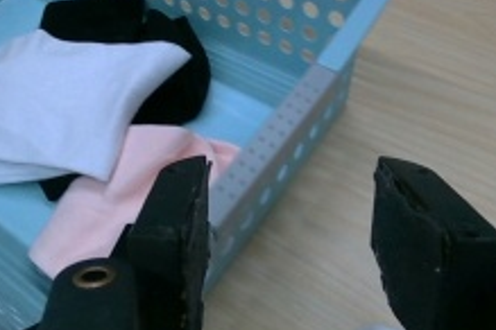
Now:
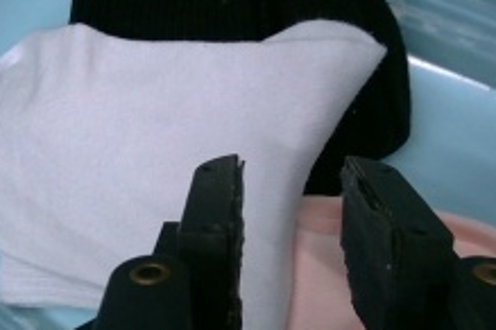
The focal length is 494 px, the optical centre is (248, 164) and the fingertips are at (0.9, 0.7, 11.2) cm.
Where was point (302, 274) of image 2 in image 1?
[126, 151]
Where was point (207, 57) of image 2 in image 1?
[101, 45]
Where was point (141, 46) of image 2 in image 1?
[69, 42]
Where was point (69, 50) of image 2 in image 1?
[29, 40]
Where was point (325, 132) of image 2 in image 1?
[152, 86]
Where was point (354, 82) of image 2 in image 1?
[171, 65]
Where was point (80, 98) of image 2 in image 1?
[29, 58]
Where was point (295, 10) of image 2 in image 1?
[153, 38]
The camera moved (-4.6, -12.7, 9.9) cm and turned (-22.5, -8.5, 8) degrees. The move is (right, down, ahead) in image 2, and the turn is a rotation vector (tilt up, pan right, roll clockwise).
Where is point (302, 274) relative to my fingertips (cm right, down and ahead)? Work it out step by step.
Same point in image 1: (126, 151)
Lens distortion: small
With the camera's turn undone = (126, 151) rotated by (22.5, 8.5, -8) degrees = (180, -39)
Disparity in y = -39 − 274 = -313 px
Pixels from centre = -39 − 164 = -203 px
Depth = (focal length × move down − pixels from centre × move ahead) / disparity = (494 × (-12.7) − (-203) × 9.9) / (-313) = (-6273.8 − (-2009.7)) / (-313) = -4264.1 / (-313) = 13.6 cm
Right of the camera = (x − centre x) × depth / focal length = (302 − 248) × 13.6 / 494 = 1.5 cm
Down from the camera = (y − centre y) × depth / focal length = (274 − 164) × 13.6 / 494 = 3.0 cm
Offset = (right, down, depth) − fingertips = (1.5, 3.0, 13.6) − (0.9, 0.7, 11.2) = (0.6, 2.3, 2.4) cm
Would closing now pinch that exact spot? no
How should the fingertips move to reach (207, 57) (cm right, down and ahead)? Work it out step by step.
Same point in image 1: (101, 45)
Lens distortion: small
With the camera's turn undone = (101, 45) rotated by (22.5, 8.5, -8) degrees = (127, -163)
Disparity in y = -163 − 57 = -220 px
Pixels from centre = -163 − 164 = -327 px
Depth = (focal length × move down − pixels from centre × move ahead) / disparity = (494 × (-12.7) − (-327) × 9.9) / (-220) = (-6273.8 − (-3237.3)) / (-220) = -3036.5 / (-220) = 13.8 cm
Right of the camera = (x − centre x) × depth / focal length = (207 − 248) × 13.8 / 494 = -1.1 cm
Down from the camera = (y − centre y) × depth / focal length = (57 − 164) × 13.8 / 494 = -3.0 cm
Offset = (right, down, depth) − fingertips = (-1.1, -3.0, 13.8) − (0.9, 0.7, 11.2) = (-2.0, -3.7, 2.6) cm
Would closing now pinch that exact spot? no
